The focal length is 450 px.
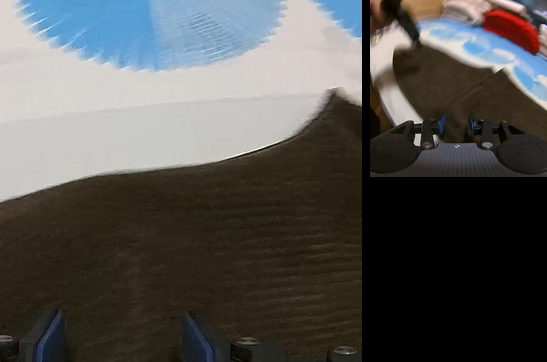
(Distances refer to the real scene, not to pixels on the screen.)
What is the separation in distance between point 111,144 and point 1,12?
7.20 inches

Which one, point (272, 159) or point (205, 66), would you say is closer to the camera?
point (272, 159)

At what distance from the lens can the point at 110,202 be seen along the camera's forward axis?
0.789 ft

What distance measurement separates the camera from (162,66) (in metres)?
0.354

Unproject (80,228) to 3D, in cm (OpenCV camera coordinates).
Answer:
(-5.2, 2.4, 22.6)

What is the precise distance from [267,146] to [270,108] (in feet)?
0.124

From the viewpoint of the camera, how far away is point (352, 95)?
373 mm

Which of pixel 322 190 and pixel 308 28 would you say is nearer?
pixel 322 190

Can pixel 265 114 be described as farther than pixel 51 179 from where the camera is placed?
Yes

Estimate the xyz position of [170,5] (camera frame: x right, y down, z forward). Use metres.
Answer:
(-0.006, -0.165, 0.398)

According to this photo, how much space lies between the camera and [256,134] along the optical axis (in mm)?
332

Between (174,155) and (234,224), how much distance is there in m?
0.078

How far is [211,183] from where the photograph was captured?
26.6 centimetres

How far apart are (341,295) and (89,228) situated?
0.495 ft

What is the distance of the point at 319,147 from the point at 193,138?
0.295ft

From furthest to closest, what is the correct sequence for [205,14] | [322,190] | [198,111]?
1. [205,14]
2. [198,111]
3. [322,190]

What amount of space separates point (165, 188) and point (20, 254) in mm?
91

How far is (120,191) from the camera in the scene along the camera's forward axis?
0.248 m

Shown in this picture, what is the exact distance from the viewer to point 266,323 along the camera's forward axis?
0.231m

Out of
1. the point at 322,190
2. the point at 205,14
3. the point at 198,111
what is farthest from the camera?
the point at 205,14

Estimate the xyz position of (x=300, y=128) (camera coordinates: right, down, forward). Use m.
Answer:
(0.088, -0.039, 0.319)

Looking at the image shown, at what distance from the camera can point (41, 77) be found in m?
0.331

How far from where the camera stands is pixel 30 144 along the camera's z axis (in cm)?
29.8
